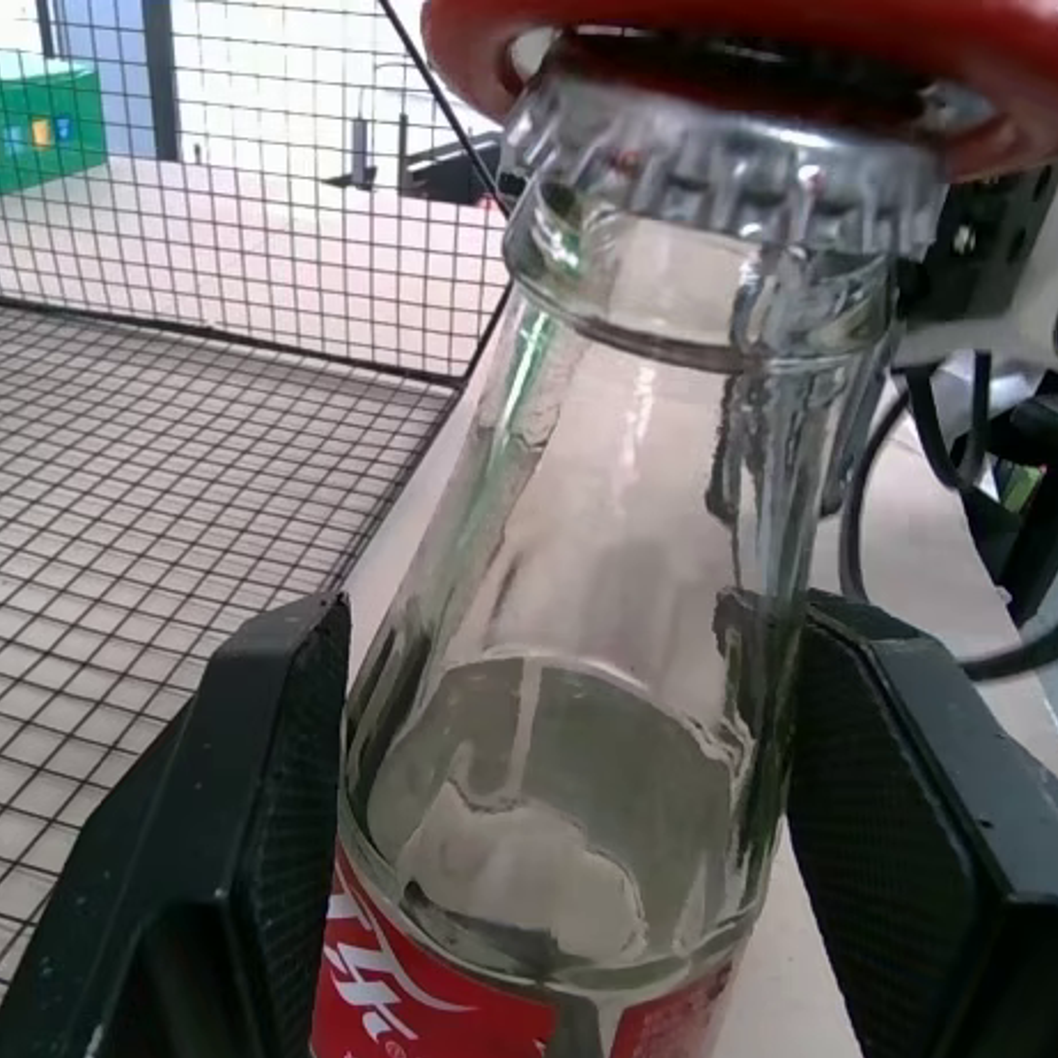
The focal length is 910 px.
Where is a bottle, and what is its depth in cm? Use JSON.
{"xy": [726, 327], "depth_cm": 7.5}
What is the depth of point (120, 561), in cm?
29.8
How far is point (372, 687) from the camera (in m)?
0.10
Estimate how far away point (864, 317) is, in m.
0.08
